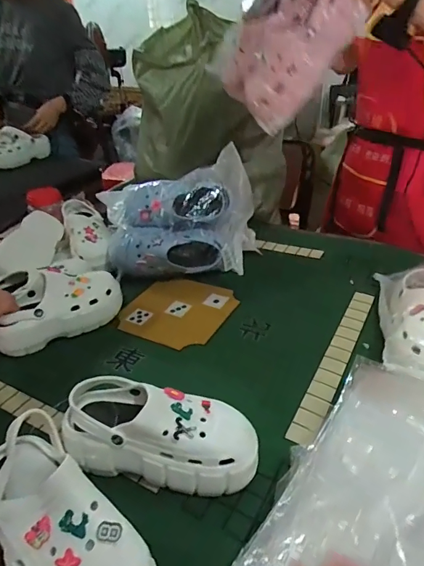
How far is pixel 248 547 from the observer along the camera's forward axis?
434 mm

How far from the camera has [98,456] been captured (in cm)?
52.1

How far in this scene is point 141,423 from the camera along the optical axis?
0.50 m

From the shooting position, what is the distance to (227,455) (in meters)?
0.50

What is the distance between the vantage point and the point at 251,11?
2.581 feet

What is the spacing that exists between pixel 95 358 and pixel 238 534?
43.1 cm

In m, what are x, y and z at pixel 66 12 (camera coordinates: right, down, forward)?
(-0.504, -0.934, 1.467)

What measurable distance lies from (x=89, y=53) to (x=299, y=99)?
1.11m

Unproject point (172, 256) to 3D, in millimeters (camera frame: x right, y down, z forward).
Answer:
(-84, -56, 893)

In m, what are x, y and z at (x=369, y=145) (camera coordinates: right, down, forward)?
(0.374, -0.327, 1.007)

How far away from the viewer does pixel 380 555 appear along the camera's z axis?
0.32 m

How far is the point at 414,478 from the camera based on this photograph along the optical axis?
0.39 metres

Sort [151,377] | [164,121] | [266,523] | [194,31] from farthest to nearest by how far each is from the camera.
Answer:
[194,31] > [164,121] > [151,377] > [266,523]

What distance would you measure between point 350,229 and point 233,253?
0.35 metres

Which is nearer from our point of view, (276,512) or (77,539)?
(77,539)

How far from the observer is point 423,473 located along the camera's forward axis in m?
0.39

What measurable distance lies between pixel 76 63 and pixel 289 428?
145.0 centimetres

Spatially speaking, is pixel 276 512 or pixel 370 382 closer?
pixel 276 512

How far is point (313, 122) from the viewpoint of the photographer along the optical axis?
2.32 m

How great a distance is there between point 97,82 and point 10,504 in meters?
1.55

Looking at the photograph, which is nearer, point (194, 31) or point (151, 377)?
point (151, 377)

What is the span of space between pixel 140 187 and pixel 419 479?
29.95 inches

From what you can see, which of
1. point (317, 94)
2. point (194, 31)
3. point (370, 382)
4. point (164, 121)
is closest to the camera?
point (370, 382)
